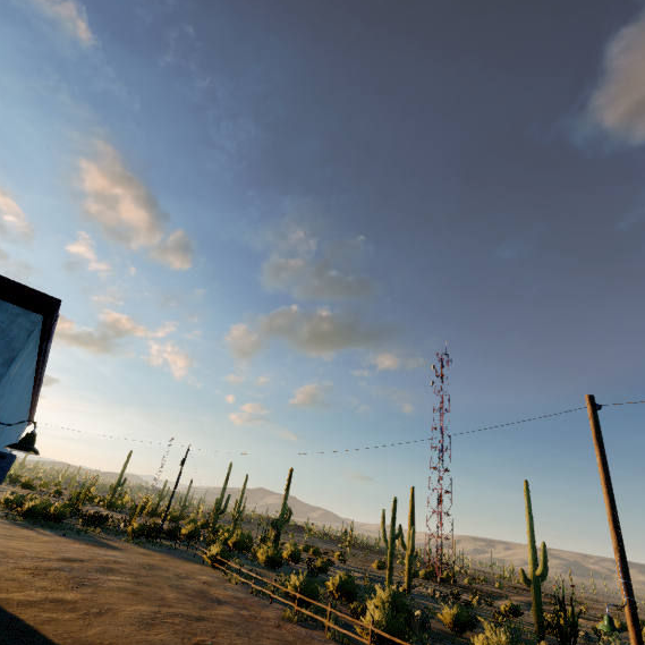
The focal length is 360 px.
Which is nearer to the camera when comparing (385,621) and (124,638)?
(124,638)

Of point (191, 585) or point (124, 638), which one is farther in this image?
point (191, 585)

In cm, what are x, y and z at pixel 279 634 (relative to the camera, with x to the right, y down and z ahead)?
(-145, 1083, 1235)

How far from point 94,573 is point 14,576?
11.5ft

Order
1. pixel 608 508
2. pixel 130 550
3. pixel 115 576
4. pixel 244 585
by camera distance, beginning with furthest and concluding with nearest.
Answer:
pixel 130 550, pixel 244 585, pixel 115 576, pixel 608 508

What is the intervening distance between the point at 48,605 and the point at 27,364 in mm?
9422

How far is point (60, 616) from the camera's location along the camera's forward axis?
975cm

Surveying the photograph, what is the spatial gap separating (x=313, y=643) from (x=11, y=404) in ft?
40.3

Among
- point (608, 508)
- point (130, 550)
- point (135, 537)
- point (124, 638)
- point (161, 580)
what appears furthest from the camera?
point (135, 537)

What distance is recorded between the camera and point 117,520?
136 feet

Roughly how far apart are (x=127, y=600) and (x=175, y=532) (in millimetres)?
29574

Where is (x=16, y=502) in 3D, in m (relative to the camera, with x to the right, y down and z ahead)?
(-27.47, 16.34, 33.25)

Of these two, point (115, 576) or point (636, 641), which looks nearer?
point (636, 641)

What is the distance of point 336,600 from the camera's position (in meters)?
23.0

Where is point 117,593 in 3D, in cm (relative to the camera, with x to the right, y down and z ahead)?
(-734, 979, 1308)

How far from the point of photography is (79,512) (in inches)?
1633

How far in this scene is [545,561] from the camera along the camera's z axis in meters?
25.1

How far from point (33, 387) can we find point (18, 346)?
5005 millimetres

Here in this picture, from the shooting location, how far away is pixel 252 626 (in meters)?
12.6

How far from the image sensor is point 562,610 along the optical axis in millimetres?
24114

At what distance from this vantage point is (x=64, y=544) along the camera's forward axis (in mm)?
22240

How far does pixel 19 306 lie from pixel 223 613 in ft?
46.3

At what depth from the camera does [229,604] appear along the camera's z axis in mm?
15441
